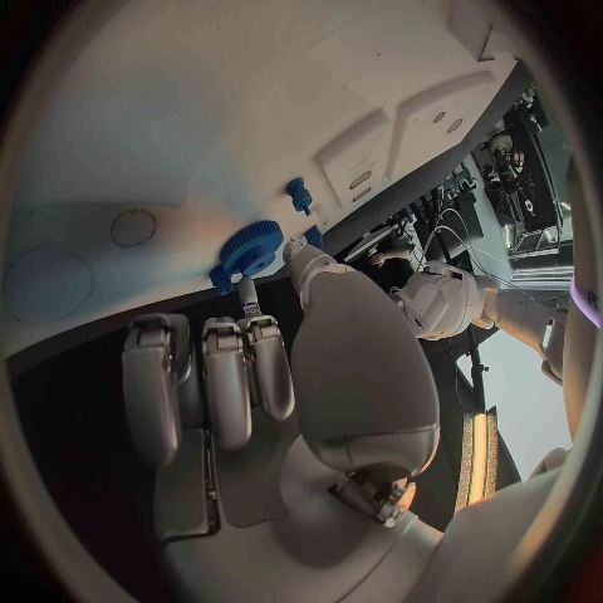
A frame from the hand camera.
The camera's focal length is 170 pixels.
[request] How far does the camera sit from pixel (246, 265)?
[reply] About 5.7 inches from the camera.
[request] How far are the blue gear at (248, 249) and pixel (283, 167) from each other?
[reply] I'd say 2.6 inches.
[request] Next: pixel (283, 167) or the blue gear at (248, 249), which is closer to the camera?
[reply] It's pixel (283, 167).
